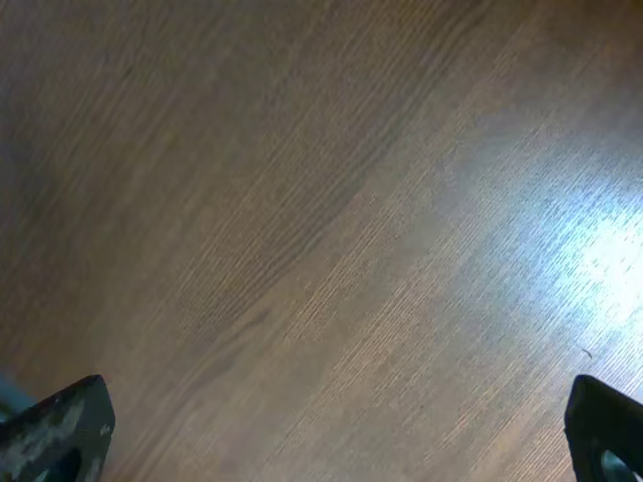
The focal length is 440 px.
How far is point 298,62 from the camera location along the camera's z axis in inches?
12.17

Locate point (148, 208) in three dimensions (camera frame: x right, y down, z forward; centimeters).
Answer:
(-12.9, -2.5, 33.1)

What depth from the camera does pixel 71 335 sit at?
1.150 feet

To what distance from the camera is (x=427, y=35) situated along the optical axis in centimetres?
30.3

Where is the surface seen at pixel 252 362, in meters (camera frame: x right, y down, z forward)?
(-0.054, 0.097, 0.350)

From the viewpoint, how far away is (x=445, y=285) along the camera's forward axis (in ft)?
1.10

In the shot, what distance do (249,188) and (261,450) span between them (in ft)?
0.71

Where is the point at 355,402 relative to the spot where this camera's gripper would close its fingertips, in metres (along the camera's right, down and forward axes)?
(0.023, 0.097, 0.259)

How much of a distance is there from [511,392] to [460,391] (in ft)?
0.14

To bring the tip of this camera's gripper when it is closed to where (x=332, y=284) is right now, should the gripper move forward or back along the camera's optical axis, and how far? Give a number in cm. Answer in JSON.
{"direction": "forward", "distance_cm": 24.2}

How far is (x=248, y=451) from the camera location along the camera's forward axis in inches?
14.34

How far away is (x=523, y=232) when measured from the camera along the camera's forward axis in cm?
32.5

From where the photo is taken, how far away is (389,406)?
35.4 cm

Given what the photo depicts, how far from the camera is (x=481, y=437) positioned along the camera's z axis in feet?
1.17

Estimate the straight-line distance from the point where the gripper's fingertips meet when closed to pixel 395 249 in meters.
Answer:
0.24

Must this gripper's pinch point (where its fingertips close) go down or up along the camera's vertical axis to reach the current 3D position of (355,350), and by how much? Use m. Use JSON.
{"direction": "down", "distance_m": 0.052}

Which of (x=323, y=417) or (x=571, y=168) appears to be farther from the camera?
(x=323, y=417)

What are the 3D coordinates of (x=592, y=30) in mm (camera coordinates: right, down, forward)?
(194, -151, 298)

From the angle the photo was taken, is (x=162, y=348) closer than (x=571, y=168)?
No

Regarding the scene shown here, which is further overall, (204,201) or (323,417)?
(323,417)

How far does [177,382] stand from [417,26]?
0.33 meters

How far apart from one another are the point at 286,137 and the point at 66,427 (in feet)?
0.87

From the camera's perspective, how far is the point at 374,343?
34.4cm

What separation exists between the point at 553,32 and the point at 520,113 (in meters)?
0.06
